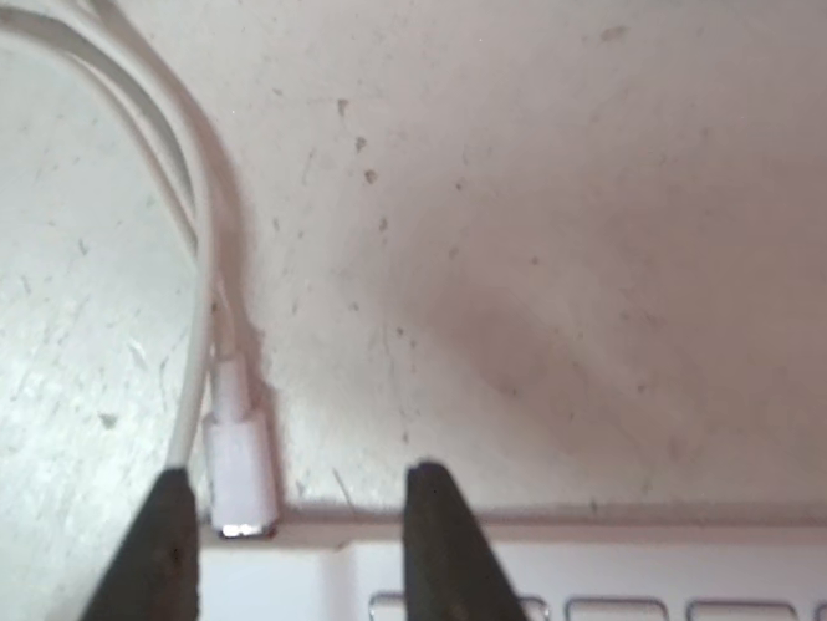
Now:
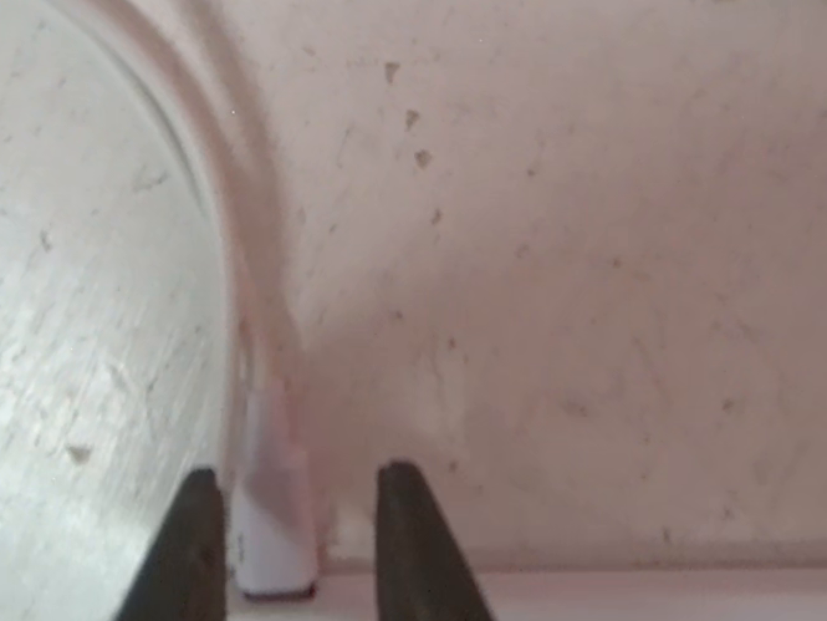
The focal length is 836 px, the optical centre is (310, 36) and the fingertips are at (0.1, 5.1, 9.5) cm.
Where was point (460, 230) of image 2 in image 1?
[403, 235]
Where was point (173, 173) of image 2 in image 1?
[162, 191]
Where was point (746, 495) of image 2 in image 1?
[658, 465]
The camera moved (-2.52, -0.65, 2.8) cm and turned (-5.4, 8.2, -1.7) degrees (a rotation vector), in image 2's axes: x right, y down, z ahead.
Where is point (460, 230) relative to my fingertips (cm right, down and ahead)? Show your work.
Same point in image 1: (403, 235)
Lens distortion: small
Corrected for the turn = (403, 235) rotated by (5.4, -8.2, 1.7) degrees = (278, 153)
Shift in x = 278 - 460 = -182 px
Pixels from centre = 278 - 310 = -32 px
Depth = (focal length · move right - pixels from centre · move ahead) / shift = (836 · (-2.52) - (-32) · 2.8) / (-182) = (-2106.72 - (-89.6)) / (-182) = -2017.12 / (-182) = 11.1 cm
Right of the camera ≈ 2.0 cm
Down from the camera ≈ 2.4 cm
Offset = (right, down, depth) - fingertips = (2.0, 2.4, 11.1) - (0.1, 5.1, 9.5) = (1.9, -2.7, 1.6) cm
Between the fingers? no
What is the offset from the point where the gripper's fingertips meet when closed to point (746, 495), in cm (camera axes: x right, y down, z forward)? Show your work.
Same point in image 1: (658, 465)
Lens distortion: small
Corrected for the turn = (658, 465) rotated by (5.4, -8.2, 1.7) degrees = (503, 361)
Shift in x = 503 - 746 = -243 px
Pixels from centre = 503 - 310 = 193 px
Depth = (focal length · move right - pixels from centre · move ahead) / shift = (836 · (-2.52) - 193 · 2.8) / (-243) = (-2106.72 - 540.4) / (-243) = -2647.12 / (-243) = 10.9 cm
Right of the camera ≈ 5.7 cm
Down from the camera ≈ 5.6 cm
Offset = (right, down, depth) - fingertips = (5.7, 5.6, 10.9) - (0.1, 5.1, 9.5) = (5.6, 0.5, 1.4) cm
Between the fingers? no
